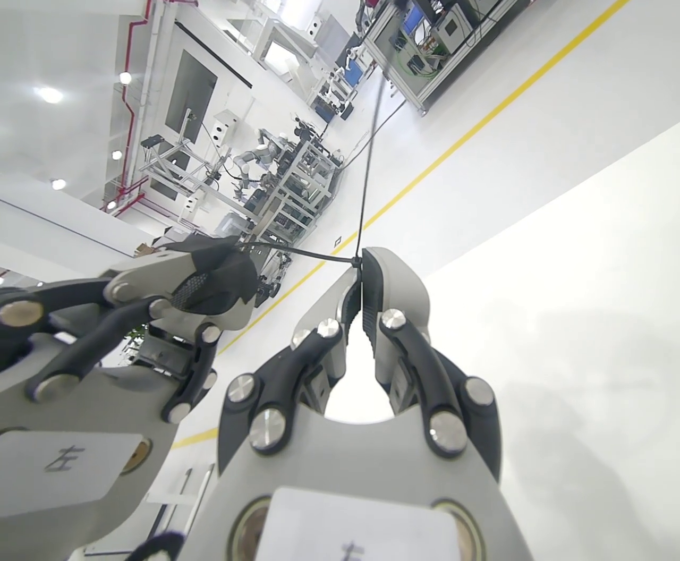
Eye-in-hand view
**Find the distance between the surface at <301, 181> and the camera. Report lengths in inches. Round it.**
162in

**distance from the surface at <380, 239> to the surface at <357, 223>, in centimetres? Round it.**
66cm

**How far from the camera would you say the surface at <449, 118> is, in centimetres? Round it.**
214cm

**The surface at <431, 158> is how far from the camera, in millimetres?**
2029mm

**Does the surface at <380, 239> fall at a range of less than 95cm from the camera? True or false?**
False

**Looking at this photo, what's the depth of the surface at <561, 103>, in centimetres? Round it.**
123cm

